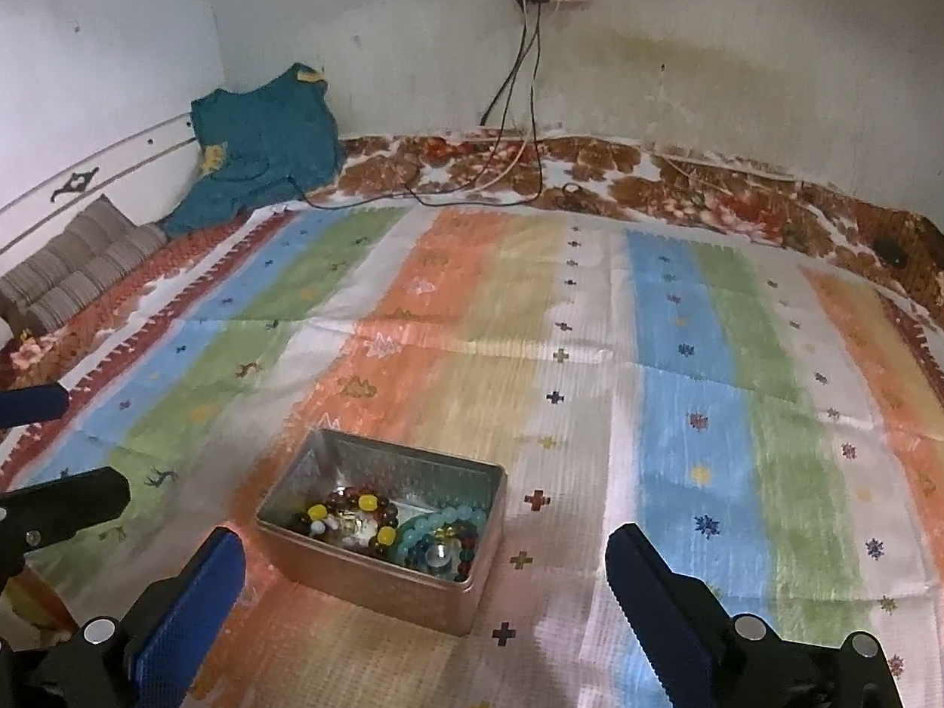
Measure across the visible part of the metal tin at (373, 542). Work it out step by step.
True size ≈ 11.0 cm
Edge pixels: (356, 603), (403, 446)
Size in pixels = √((403 − 356)² + (603 − 446)²) = 164 px
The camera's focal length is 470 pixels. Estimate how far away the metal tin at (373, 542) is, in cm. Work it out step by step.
Distance = focal length × true size ÷ size in pixels = 470 × 11.0 ÷ 164 = 31.5 cm
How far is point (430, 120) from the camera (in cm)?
102.7
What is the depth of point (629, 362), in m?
0.434
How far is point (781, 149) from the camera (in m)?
0.724
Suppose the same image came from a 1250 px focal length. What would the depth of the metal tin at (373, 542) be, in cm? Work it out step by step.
Distance = focal length × true size ÷ size in pixels = 1250 × 11.0 ÷ 164 = 83.8 cm
